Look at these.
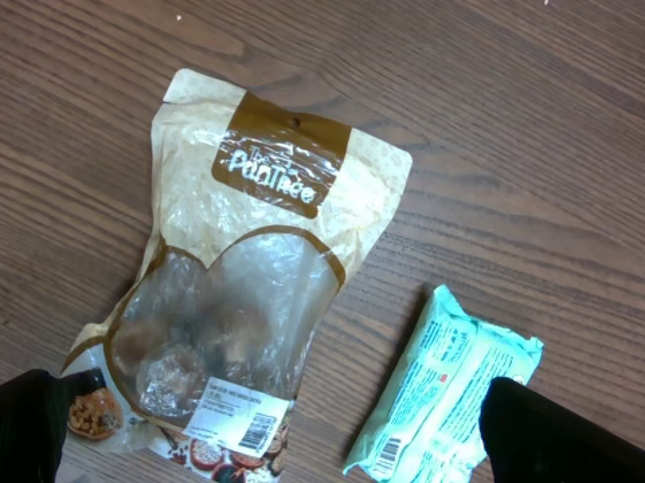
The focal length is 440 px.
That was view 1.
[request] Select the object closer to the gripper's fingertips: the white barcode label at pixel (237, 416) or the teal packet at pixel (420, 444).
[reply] The white barcode label
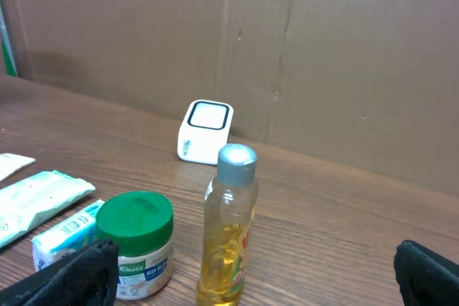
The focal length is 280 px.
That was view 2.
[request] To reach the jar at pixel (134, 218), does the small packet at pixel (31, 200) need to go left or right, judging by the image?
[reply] Right
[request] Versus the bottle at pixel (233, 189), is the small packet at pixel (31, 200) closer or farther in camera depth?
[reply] Farther
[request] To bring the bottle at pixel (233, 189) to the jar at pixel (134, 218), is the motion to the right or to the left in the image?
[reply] Left
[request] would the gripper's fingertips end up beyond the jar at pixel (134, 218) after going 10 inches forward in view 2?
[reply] Yes
